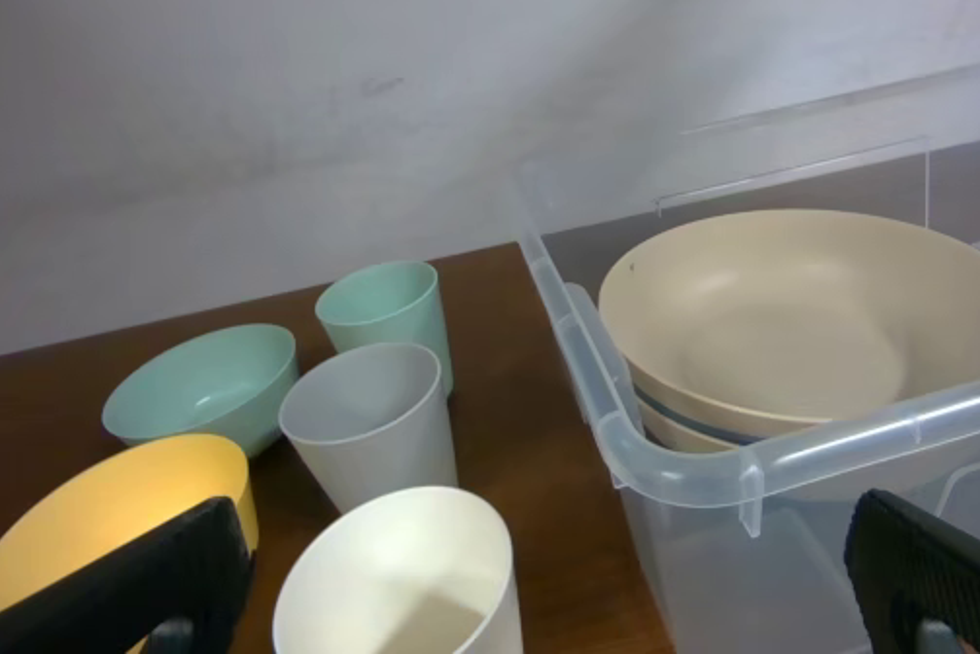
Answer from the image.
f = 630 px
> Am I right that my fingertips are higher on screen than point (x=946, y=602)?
Yes.
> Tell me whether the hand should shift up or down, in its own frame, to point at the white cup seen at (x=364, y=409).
Down.
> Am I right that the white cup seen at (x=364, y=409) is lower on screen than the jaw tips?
No.
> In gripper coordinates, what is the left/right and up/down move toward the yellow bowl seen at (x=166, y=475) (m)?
Left 0.211 metres, down 0.161 metres.
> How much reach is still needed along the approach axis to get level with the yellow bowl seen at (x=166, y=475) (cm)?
Roughly 19.3 centimetres.
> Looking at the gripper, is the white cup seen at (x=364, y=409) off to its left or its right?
Left.
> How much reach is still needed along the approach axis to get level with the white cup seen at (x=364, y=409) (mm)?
Roughly 203 millimetres.
